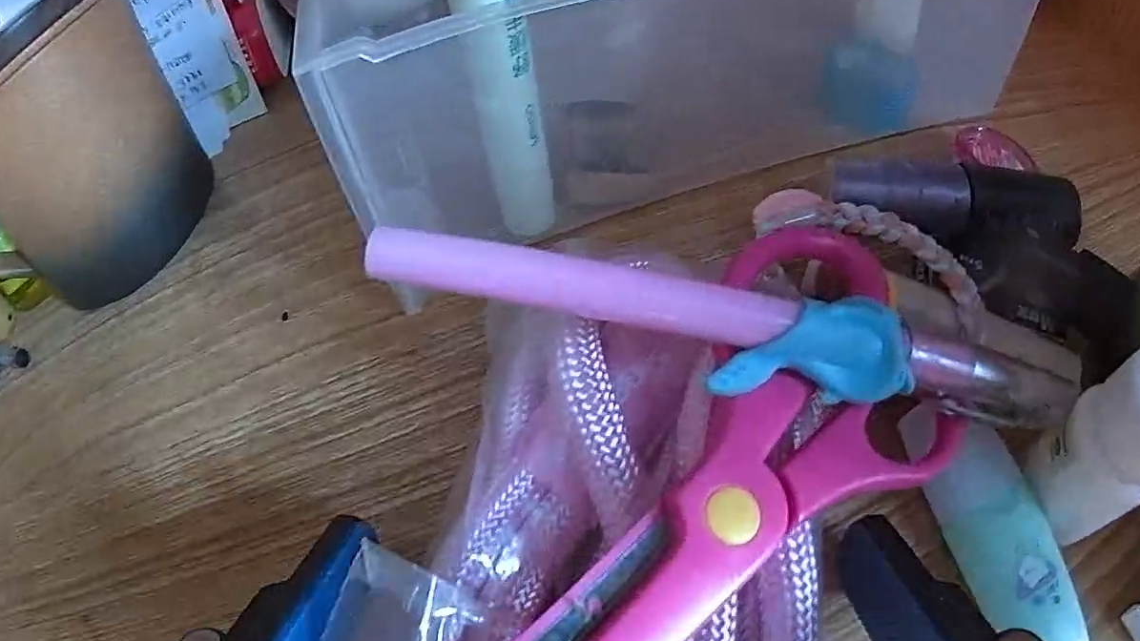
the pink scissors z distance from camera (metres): 0.08
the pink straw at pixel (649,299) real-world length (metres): 0.07
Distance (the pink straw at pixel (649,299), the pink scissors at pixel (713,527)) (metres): 0.04
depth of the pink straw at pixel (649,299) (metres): 0.09
